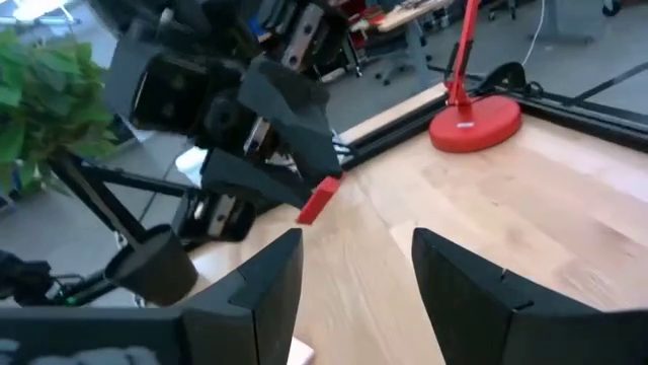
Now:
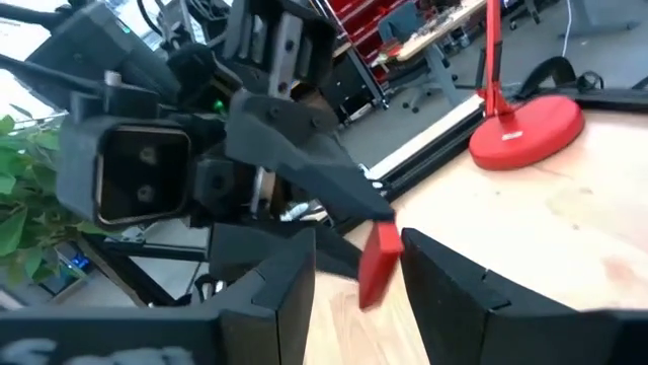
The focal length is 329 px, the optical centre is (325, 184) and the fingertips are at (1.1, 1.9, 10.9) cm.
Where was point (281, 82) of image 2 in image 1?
[293, 55]
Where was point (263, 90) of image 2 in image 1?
[277, 59]
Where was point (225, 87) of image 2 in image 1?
[242, 39]
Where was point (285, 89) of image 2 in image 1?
[294, 61]
